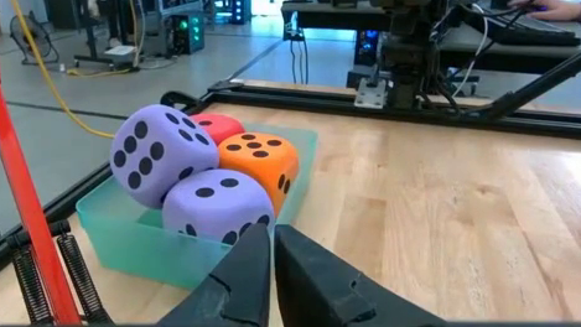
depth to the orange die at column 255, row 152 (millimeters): 433
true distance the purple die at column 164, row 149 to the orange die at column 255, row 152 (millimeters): 105
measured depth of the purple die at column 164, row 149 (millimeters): 379
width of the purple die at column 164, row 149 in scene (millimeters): 93
